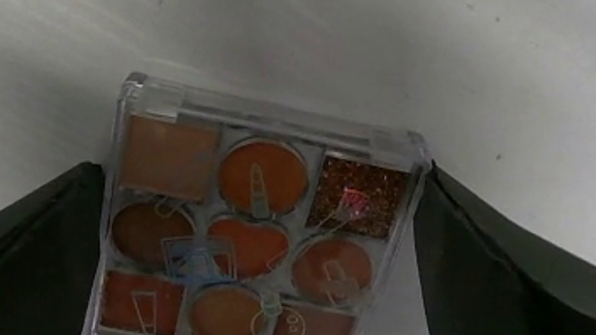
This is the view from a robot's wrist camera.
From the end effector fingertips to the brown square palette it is 0.8 centimetres.
